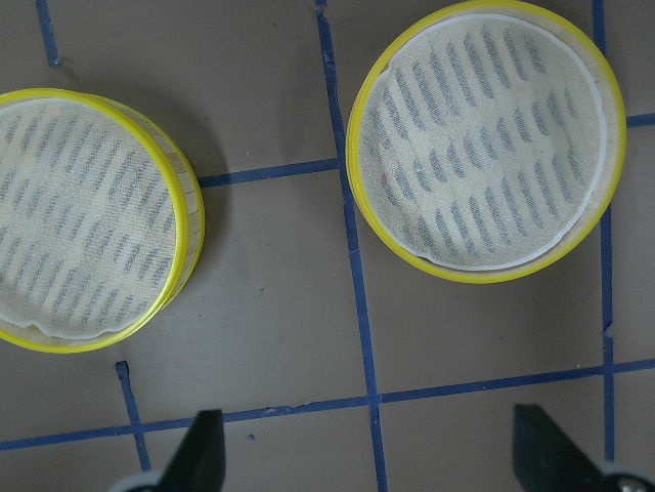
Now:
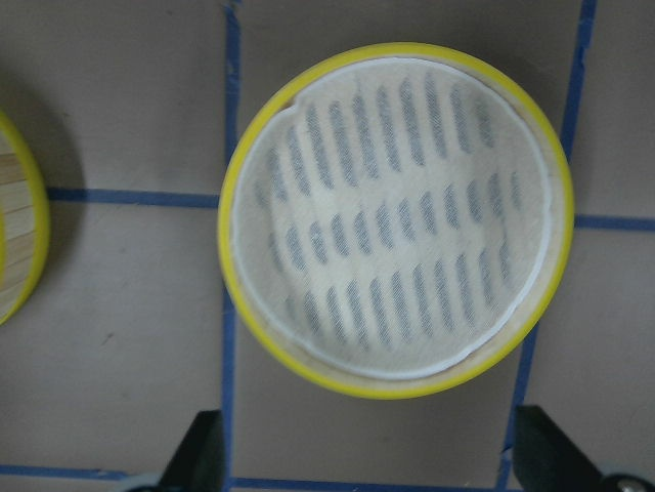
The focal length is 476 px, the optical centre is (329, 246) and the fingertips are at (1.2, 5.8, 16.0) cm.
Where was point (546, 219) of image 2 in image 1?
[601, 119]
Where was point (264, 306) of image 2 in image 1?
[390, 232]
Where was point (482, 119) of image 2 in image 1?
[532, 52]
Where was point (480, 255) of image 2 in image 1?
[552, 160]
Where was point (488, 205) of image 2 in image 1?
[550, 119]
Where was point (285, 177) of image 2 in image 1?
[386, 128]
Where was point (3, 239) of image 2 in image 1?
[187, 212]
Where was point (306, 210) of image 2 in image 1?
[407, 151]
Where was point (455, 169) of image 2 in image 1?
[519, 95]
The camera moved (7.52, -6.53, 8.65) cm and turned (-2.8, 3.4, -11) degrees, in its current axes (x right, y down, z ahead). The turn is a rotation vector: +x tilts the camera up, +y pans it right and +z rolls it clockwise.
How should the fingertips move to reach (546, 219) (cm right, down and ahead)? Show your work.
Match in image 1: (601, 119)
Lens distortion: small
Corrected for the turn = (601, 119) rotated by (2.8, -3.4, 11) degrees = (588, 149)
Shift in y = 149 - 219 = -70 px
Pixels from centre = 149 - 246 = -97 px
Depth = (focal length * move down - pixels from centre * move ahead) / shift = (476 * (-6.53) - (-97) * 8.65) / (-70) = (-3108.28 - (-839.05)) / (-70) = -2269.23 / (-70) = 32.4 cm
Right of the camera = (x - centre x) * depth / focal length = (546 - 329) * 32.4 / 476 = 14.8 cm
Down from the camera = (y - centre y) * depth / focal length = (219 - 246) * 32.4 / 476 = -1.8 cm
From the fingertips = (right, down, depth) - fingertips = (14.8, -1.8, 32.4) - (1.2, 5.8, 16.0) = (13.6, -7.6, 16.4) cm
Between the fingers? no
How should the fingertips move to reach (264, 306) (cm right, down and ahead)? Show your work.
Match in image 1: (390, 232)
Lens distortion: small
Corrected for the turn = (390, 232) rotated by (2.8, -3.4, 11) degrees = (365, 218)
Shift in x = 365 - 264 = 101 px
Pixels from centre = 365 - 329 = 36 px
Depth = (focal length * move right - pixels from centre * move ahead) / shift = (476 * 7.52 - 36 * 8.65) / 101 = (3579.52 - 311.4) / 101 = 3268.12 / 101 = 32.4 cm
Right of the camera = (x - centre x) * depth / focal length = (264 - 329) * 32.4 / 476 = -4.4 cm
Down from the camera = (y - centre y) * depth / focal length = (306 - 246) * 32.4 / 476 = 4.1 cm
From the fingertips = (right, down, depth) - fingertips = (-4.4, 4.1, 32.4) - (1.2, 5.8, 16.0) = (-5.6, -1.7, 16.4) cm
Between the fingers? no
